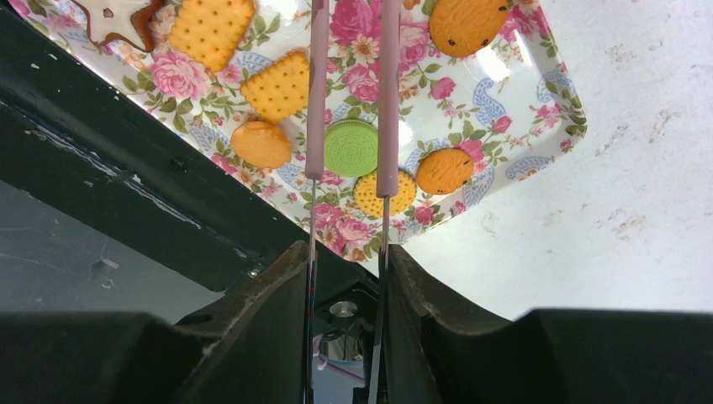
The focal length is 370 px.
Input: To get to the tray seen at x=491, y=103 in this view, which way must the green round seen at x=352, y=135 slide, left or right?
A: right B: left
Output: A: right
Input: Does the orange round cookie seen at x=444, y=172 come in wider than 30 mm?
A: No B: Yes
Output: B: Yes
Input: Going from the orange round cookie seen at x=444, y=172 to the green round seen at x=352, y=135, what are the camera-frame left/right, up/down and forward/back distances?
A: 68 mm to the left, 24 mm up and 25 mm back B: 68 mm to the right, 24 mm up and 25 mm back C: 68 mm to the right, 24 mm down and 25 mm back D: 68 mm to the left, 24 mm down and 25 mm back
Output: A: 68 mm to the left, 24 mm up and 25 mm back
